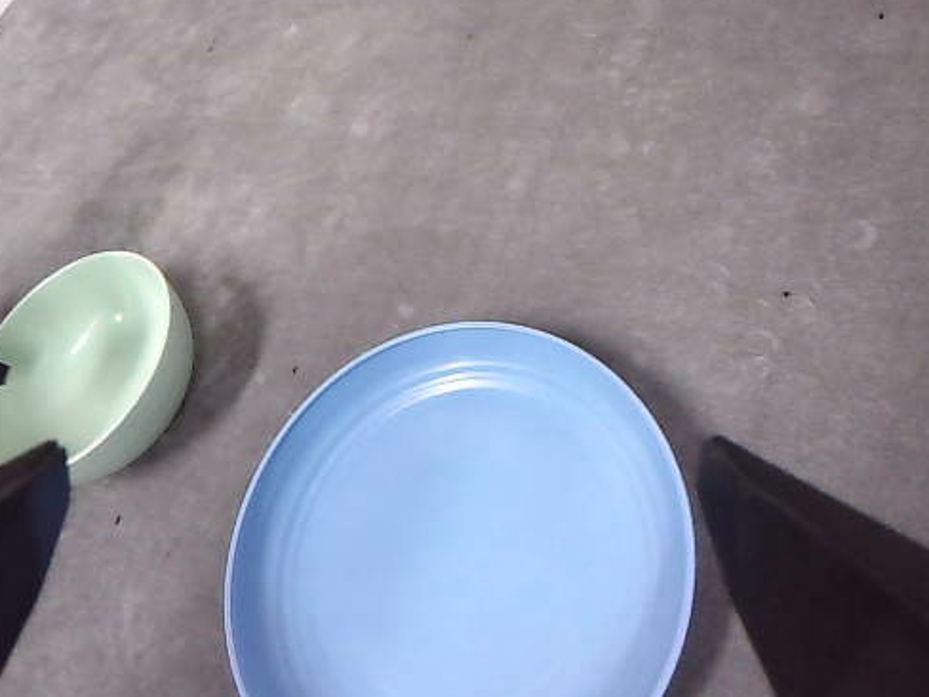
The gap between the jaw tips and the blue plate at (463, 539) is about 25.6 cm.
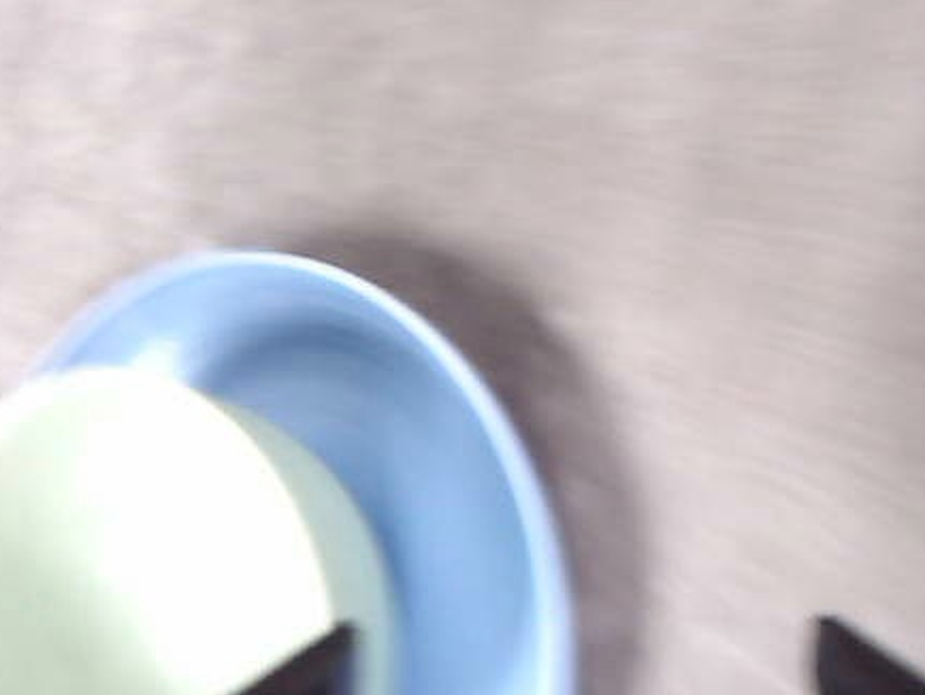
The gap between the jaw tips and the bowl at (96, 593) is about 19.4 cm.
